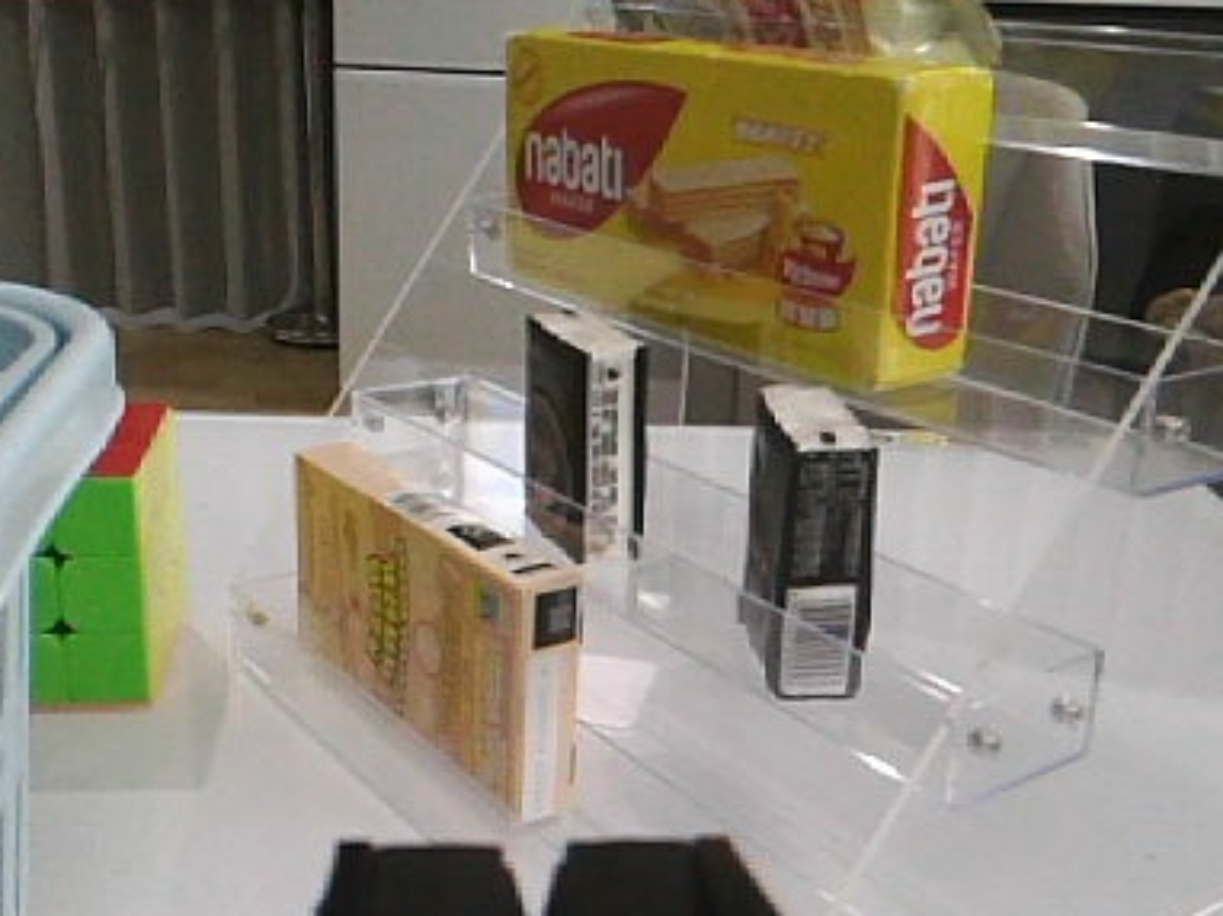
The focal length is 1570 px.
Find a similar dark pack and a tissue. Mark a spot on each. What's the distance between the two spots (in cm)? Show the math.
Similar dark pack: pixel (584, 433), depth ~ 50.0 cm
Tissue: pixel (814, 546), depth ~ 41.3 cm
Difference across the image ~ 6.6 cm
Depth difference = 50.0 - 41.3 = 8.7 cm
Total distance = sqrt(difference across the image**2 + depth difference**2) = sqrt(6.6**2 + 8.7**2) = 10.9 cm
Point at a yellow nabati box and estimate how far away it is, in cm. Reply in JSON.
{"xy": [747, 193], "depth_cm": 48.6}
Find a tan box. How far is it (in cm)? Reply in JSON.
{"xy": [433, 619], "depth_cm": 51.5}
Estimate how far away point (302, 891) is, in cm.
47.0
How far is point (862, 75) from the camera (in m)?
0.44
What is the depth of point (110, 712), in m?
0.57
